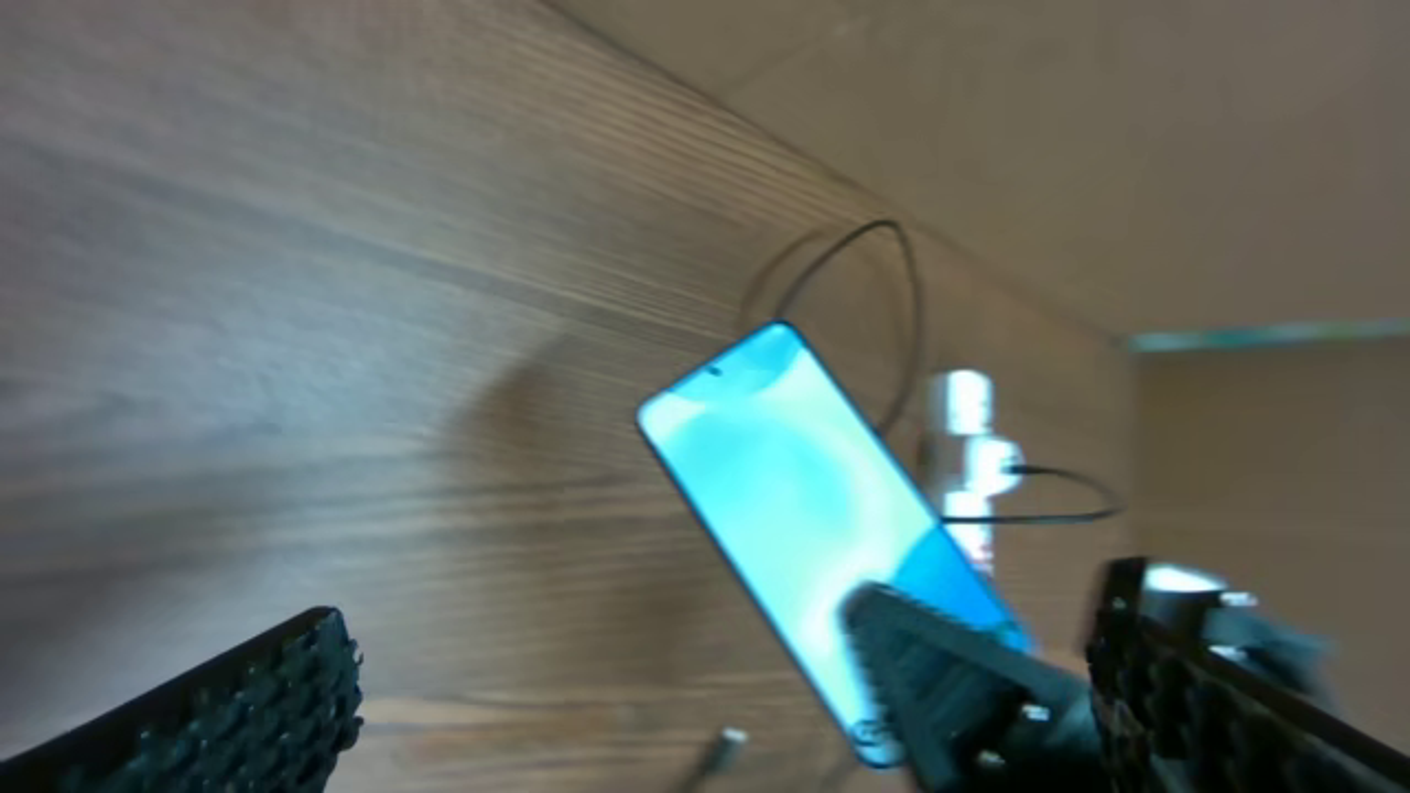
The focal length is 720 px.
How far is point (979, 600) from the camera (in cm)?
26.2
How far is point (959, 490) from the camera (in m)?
0.586
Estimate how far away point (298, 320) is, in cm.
31.8
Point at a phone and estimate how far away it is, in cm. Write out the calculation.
Position in the image: (816, 514)
Edge pixels: (752, 595), (915, 485)
Span in pixels = √((915 − 752)² + (595 − 485)²) = 197 px
True span ≈ 7.4 cm
Depth = focal length × true span ÷ span in pixels = 720 × 7.4 ÷ 197 = 27.0 cm
